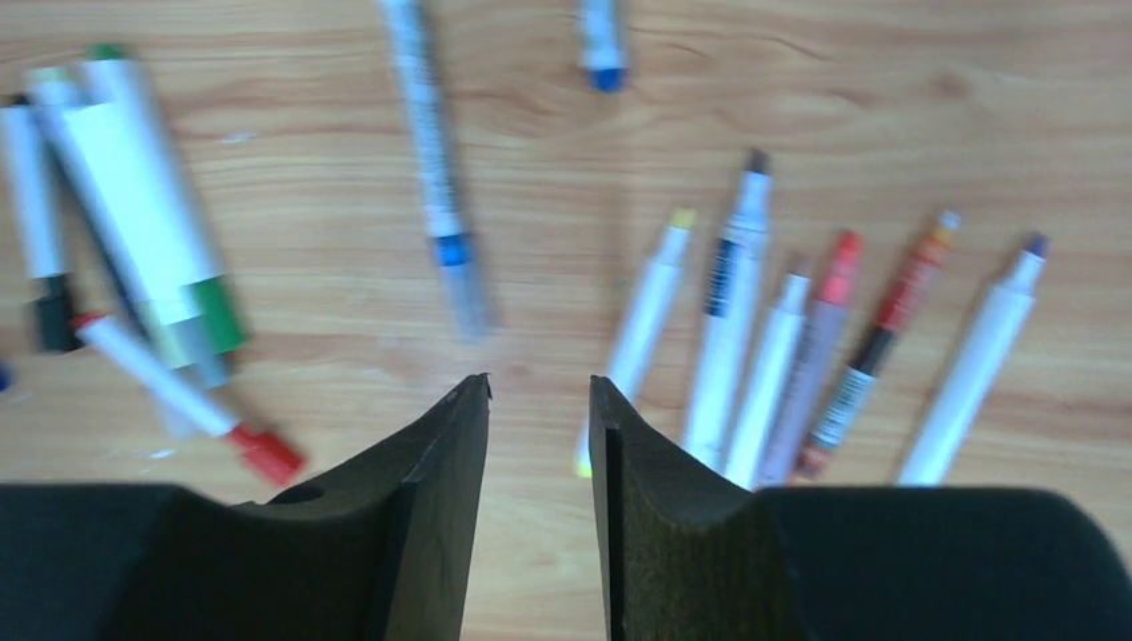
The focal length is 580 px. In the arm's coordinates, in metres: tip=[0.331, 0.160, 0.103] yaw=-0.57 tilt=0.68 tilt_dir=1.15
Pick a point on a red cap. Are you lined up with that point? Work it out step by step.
Red cap: at (268, 454)
Where the gripper would land if lowered straight down: (569, 326)
Error right in the image ≈ -0.129 m
Error up in the image ≈ -0.059 m
Image right, in the arm's axes = (cos(yaw), sin(yaw)) = (cos(-0.57), sin(-0.57)) = (0.842, -0.540)
Image up, in the arm's axes = (-sin(yaw), cos(yaw)) = (0.540, 0.842)
Move = error right × image right + error up × image up = -0.129 × (0.842, -0.540) + (-0.059) × (0.540, 0.842) = (-0.140, 0.020) m
Target = tip + move = (0.331, 0.160) + (-0.140, 0.020) = (0.191, 0.180) m
Distance to move = √((-0.140)² + 0.020²) = 0.141 m
Lined up (within 0.02 m)? 0.141 ≥ 0.02, so no
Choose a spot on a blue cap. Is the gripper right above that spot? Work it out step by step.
Blue cap: at (606, 79)
Where the gripper would land if lowered straight down: (569, 326)
Error right in the image ≈ 0.014 m
Error up in the image ≈ 0.090 m
Image right, in the arm's axes = (cos(yaw), sin(yaw)) = (cos(-0.57), sin(-0.57)) = (0.842, -0.540)
Image up, in the arm's axes = (-sin(yaw), cos(yaw)) = (0.540, 0.842)
Move = error right × image right + error up × image up = 0.014 × (0.842, -0.540) + 0.090 × (0.540, 0.842) = (0.060, 0.068) m
Target = tip + move = (0.331, 0.160) + (0.060, 0.068) = (0.391, 0.228) m
Distance to move = √(0.060² + 0.068²) = 0.091 m
Lined up (within 0.02 m)? 0.091 ≥ 0.02, so no
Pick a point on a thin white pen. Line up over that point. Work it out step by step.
Thin white pen: at (733, 297)
Where the gripper would land if lowered straight down: (569, 326)
Error right in the image ≈ 0.061 m
Error up in the image ≈ 0.014 m
Image right, in the arm's axes = (cos(yaw), sin(yaw)) = (cos(-0.57), sin(-0.57)) = (0.842, -0.540)
Image up, in the arm's axes = (-sin(yaw), cos(yaw)) = (0.540, 0.842)
Move = error right × image right + error up × image up = 0.061 × (0.842, -0.540) + 0.014 × (0.540, 0.842) = (0.059, -0.021) m
Target = tip + move = (0.331, 0.160) + (0.059, -0.021) = (0.390, 0.139) m
Distance to move = √(0.059² + (-0.021)²) = 0.063 m
Already lined up (within 0.02 m)? 0.063 ≥ 0.02, so no
